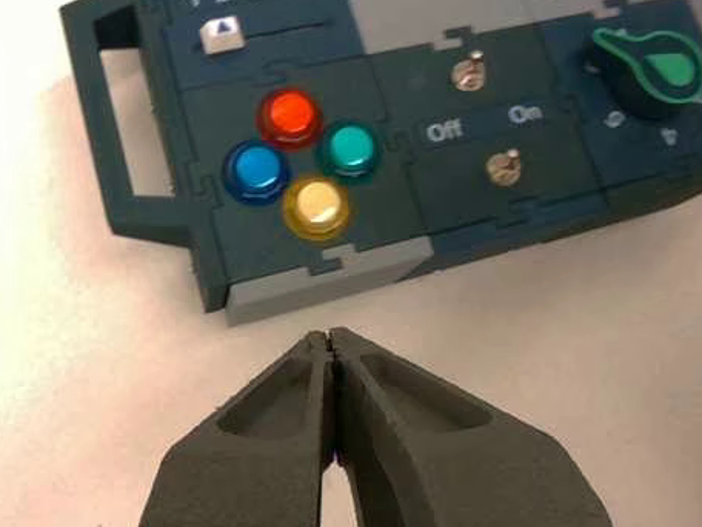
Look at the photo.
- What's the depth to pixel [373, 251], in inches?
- About 12.9 inches.
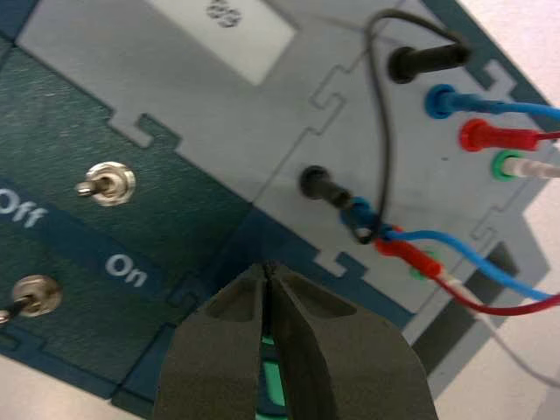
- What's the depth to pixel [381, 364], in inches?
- About 2.9 inches.
